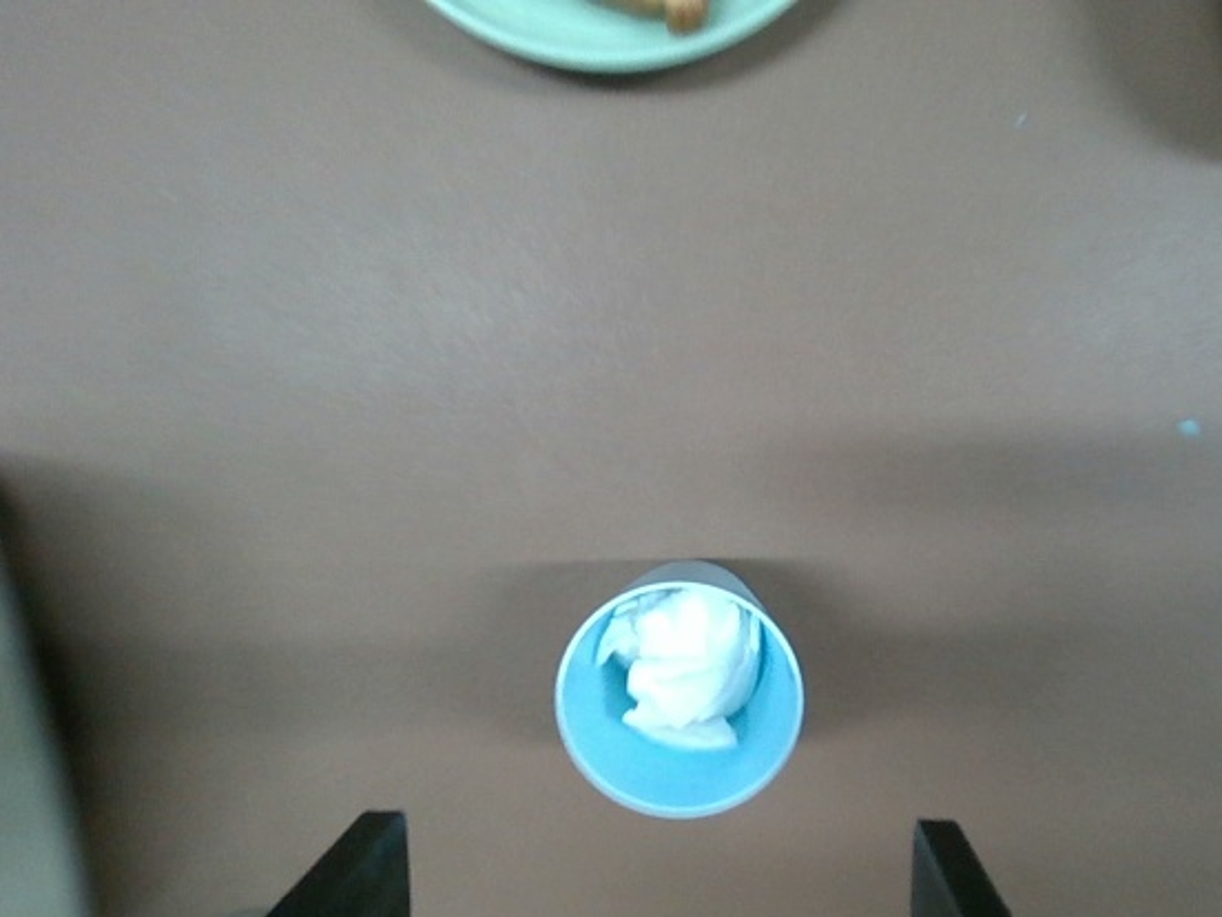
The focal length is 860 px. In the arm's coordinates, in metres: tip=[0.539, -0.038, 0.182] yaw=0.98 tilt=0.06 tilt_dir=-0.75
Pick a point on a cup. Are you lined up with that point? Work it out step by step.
Cup: at (656, 780)
Where the gripper would land: (690, 653)
Offset right in the picture: about -0.012 m
Offset up in the picture: about -0.037 m
Picture right, in the arm's axes = (cos(yaw), sin(yaw)) = (cos(0.98), sin(0.98)) = (0.557, 0.830)
Picture up, in the arm's axes = (-sin(yaw), cos(yaw)) = (-0.830, 0.557)
Move = offset right * picture right + offset up * picture up = -0.012 * (0.557, 0.830) + (-0.037) * (-0.830, 0.557) = (0.024, -0.031) m
Target = tip + move = (0.539, -0.038) + (0.024, -0.031) = (0.563, -0.069) m
Length of the move = sqrt(0.024^2 + (-0.031)^2) = 0.039 m
Lined up (within 0.02 m)? 0.039 >= 0.02, so no
